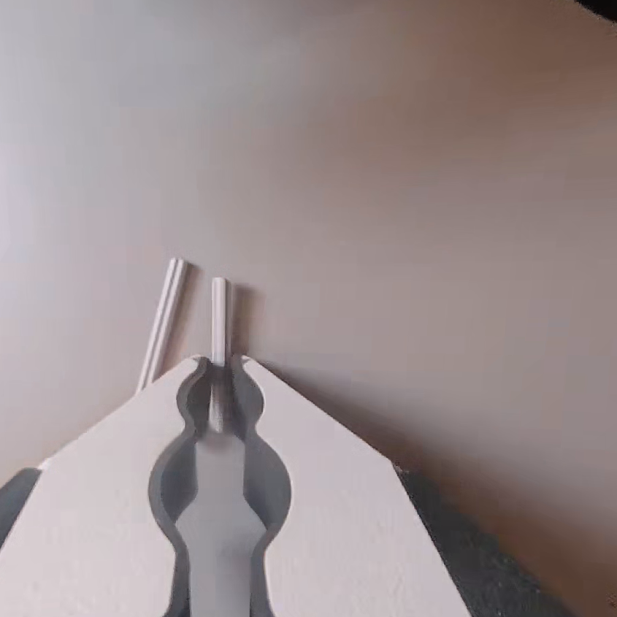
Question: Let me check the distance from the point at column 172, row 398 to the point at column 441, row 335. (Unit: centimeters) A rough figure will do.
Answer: The segment joining the point at column 172, row 398 and the point at column 441, row 335 has a length of 8cm.

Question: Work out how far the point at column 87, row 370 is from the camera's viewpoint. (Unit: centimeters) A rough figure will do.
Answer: The point at column 87, row 370 is at a depth of 15cm.

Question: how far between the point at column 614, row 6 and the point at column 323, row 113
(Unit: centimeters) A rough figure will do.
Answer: Taking depth into account, the point at column 614, row 6 and the point at column 323, row 113 are 7cm apart.

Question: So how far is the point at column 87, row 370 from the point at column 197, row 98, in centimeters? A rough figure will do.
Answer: Between the point at column 87, row 370 and the point at column 197, row 98, the distance is 7cm.

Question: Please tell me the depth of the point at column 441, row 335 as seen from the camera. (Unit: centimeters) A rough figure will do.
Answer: Looking through the camera, the point at column 441, row 335 is about 16cm away.

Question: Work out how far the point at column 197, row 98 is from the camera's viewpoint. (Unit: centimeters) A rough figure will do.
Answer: The depth of the point at column 197, row 98 is 16cm.

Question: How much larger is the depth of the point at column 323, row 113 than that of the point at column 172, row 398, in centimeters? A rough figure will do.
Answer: Along the optical axis, the point at column 323, row 113 is offset behind the point at column 172, row 398 by 5cm.

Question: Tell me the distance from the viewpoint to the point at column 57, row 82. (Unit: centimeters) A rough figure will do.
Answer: The distance from the camera to the point at column 57, row 82 is 15cm.

